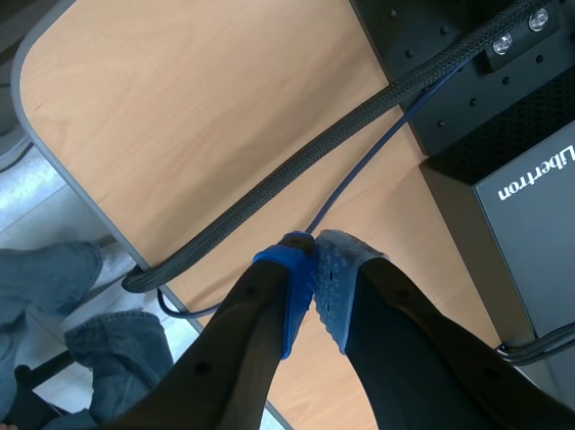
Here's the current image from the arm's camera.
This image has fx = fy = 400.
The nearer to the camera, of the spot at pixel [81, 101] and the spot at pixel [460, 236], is the spot at pixel [81, 101].
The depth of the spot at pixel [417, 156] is 325mm.
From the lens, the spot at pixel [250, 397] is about 75mm away.
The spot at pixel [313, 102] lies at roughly 299mm from the camera.
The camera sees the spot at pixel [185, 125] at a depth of 288mm.
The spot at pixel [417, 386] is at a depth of 76mm.
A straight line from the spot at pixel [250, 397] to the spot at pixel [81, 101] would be 263mm long.
